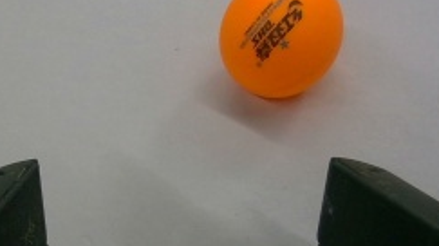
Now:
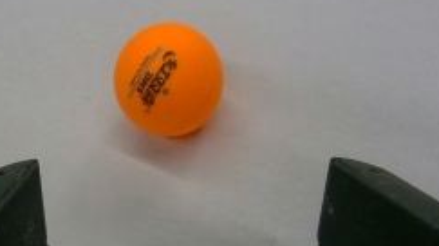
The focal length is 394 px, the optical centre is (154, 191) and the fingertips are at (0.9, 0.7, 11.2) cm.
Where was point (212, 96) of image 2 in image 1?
[326, 59]
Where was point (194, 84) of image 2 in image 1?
[311, 41]
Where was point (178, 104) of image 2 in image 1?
[290, 62]
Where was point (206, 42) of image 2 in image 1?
out of view
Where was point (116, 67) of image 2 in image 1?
[227, 12]
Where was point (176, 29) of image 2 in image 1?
out of view
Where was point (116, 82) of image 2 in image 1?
[224, 29]
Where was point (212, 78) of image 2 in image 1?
[330, 38]
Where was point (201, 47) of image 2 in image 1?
[326, 2]
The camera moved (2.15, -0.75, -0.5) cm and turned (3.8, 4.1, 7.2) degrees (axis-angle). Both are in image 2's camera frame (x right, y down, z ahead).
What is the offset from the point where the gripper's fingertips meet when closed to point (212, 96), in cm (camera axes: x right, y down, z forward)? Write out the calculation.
Match in image 1: (326, 59)
Lens distortion: small
With the camera's turn undone = (326, 59) rotated by (-3.8, -4.1, -7.2) degrees = (275, 73)
Shift in x = 275 - 212 = 63 px
Pixels from centre = 275 - 154 = 121 px
Depth = (focal length * move right - pixels from centre * move ahead) / shift = (394 * 2.15 - 121 * (-0.5)) / 63 = (847.1 - (-60.5)) / 63 = 907.6 / 63 = 14.4 cm
Right of the camera = (x - centre x) * depth / focal length = (212 - 154) * 14.4 / 394 = 2.1 cm
Down from the camera = (y - centre y) * depth / focal length = (96 - 191) * 14.4 / 394 = -3.5 cm
From the fingertips = (right, down, depth) - fingertips = (2.1, -3.5, 14.4) - (0.9, 0.7, 11.2) = (1.2, -4.2, 3.2) cm
Between the fingers? no
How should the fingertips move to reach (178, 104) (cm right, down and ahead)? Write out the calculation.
Match in image 1: (290, 62)
Lens distortion: small
With the camera's turn undone = (290, 62) rotated by (-3.8, -4.1, -7.2) degrees = (242, 79)
Shift in x = 242 - 178 = 64 px
Pixels from centre = 242 - 154 = 88 px
Depth = (focal length * move right - pixels from centre * move ahead) / shift = (394 * 2.15 - 88 * (-0.5)) / 64 = (847.1 - (-44)) / 64 = 891.1 / 64 = 13.9 cm
Right of the camera = (x - centre x) * depth / focal length = (178 - 154) * 13.9 / 394 = 0.8 cm
Down from the camera = (y - centre y) * depth / focal length = (104 - 191) * 13.9 / 394 = -3.1 cm
From the fingertips = (right, down, depth) - fingertips = (0.8, -3.1, 13.9) - (0.9, 0.7, 11.2) = (-0.1, -3.8, 2.7) cm
Between the fingers? no
